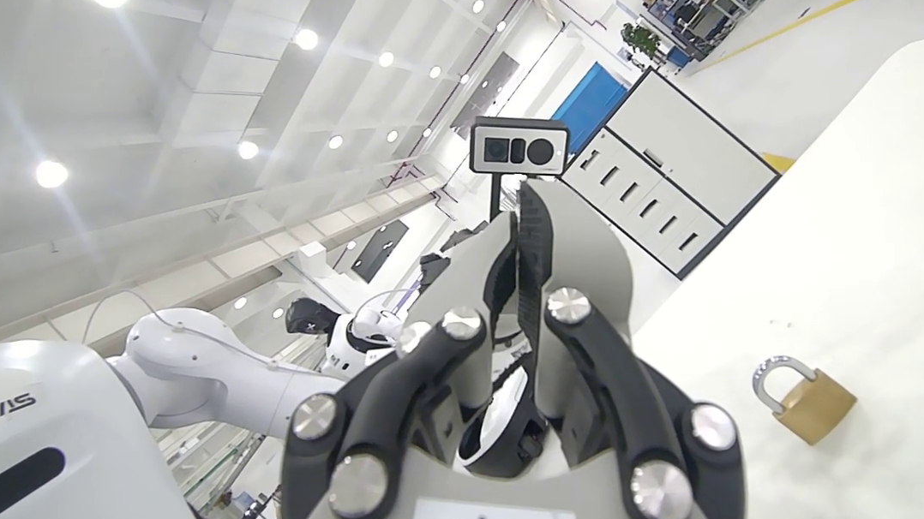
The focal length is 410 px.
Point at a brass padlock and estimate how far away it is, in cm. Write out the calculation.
Location: (813, 408)
Edge pixels: (778, 422), (819, 369)
Span in the image = √((819 − 778)² + (422 − 369)²) = 67 px
True span ≈ 4.4 cm
Distance = focal length × true span / span in the image = 410 × 4.4 / 67 = 26.9 cm
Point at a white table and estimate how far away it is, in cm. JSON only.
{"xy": [885, 192], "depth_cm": 35.1}
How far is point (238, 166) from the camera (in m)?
4.965
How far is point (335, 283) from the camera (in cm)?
615.0
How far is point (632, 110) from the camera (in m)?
2.156
